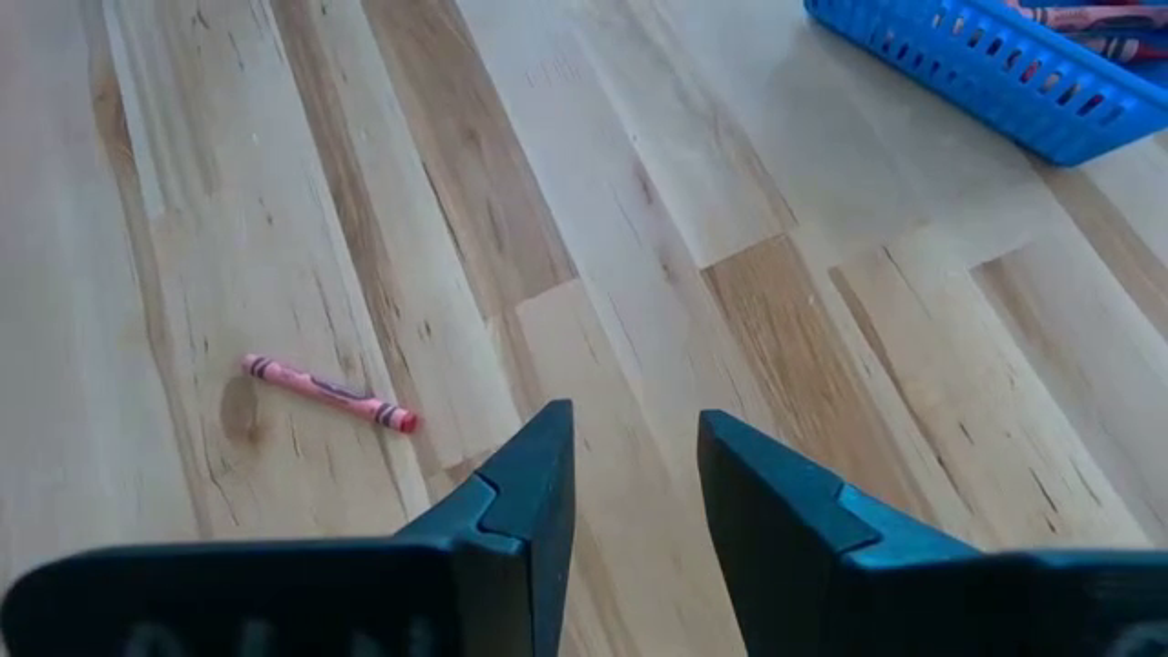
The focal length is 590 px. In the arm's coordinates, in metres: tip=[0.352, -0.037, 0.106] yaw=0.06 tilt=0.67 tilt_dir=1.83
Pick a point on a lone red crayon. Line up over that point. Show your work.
Lone red crayon: pixel (333, 395)
Spot straight below the gripper: (674, 471)
Error right in the image: about -0.134 m
Error up in the image: about 0.030 m
Image right, in the arm's axes = (cos(yaw), sin(yaw)) = (cos(0.06), sin(0.06)) = (0.998, 0.060)
Image up, in the arm's axes = (-sin(yaw), cos(yaw)) = (-0.060, 0.998)
Move = error right * image right + error up * image up = -0.134 * (0.998, 0.060) + 0.030 * (-0.060, 0.998) = (-0.136, 0.022) m
Target = tip + move = (0.352, -0.037) + (-0.136, 0.022) = (0.216, -0.015) m
Distance to move = sqrt((-0.136)^2 + 0.022^2) = 0.138 m
Lined up to begin with (within 0.02 m)? 0.138 >= 0.02, so no
